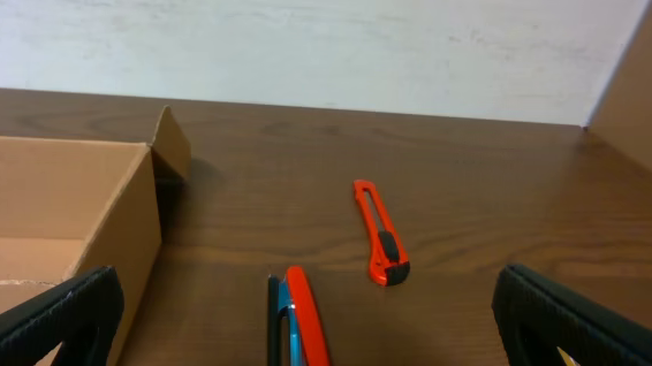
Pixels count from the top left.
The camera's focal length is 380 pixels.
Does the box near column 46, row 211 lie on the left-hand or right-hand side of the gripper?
Left.
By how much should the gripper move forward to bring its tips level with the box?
7.4 inches.
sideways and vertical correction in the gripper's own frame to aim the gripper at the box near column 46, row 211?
8.3 inches left / 3.9 inches down.
